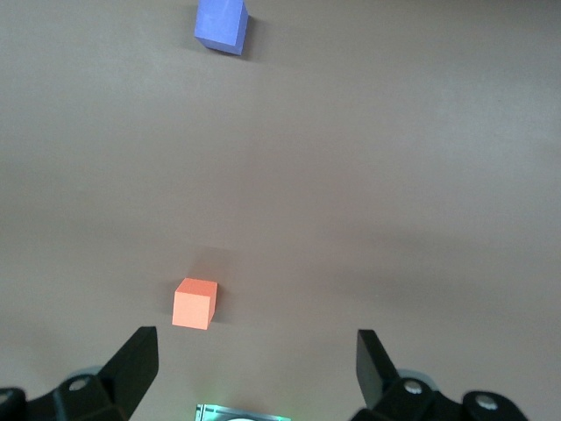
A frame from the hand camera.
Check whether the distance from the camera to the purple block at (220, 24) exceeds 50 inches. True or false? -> false
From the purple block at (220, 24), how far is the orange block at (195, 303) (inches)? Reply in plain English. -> Estimated: 16.9 inches.
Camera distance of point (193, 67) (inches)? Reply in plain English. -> 21.1 inches.
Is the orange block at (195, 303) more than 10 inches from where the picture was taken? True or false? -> true
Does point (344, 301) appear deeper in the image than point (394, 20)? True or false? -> true
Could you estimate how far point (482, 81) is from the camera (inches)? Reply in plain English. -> It's roughly 21.0 inches from the lens.
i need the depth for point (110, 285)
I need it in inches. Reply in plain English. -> Maybe 24.6 inches.
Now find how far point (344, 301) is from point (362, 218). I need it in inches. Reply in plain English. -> Approximately 6.2 inches.
